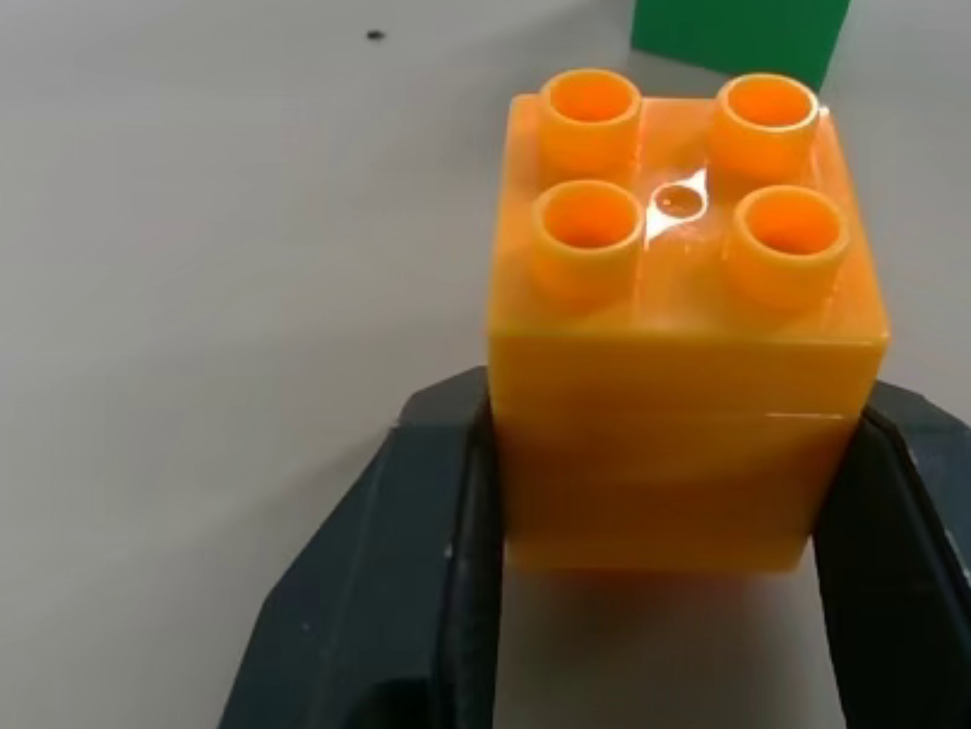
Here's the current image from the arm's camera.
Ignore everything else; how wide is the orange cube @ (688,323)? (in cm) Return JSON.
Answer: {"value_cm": 3.2}
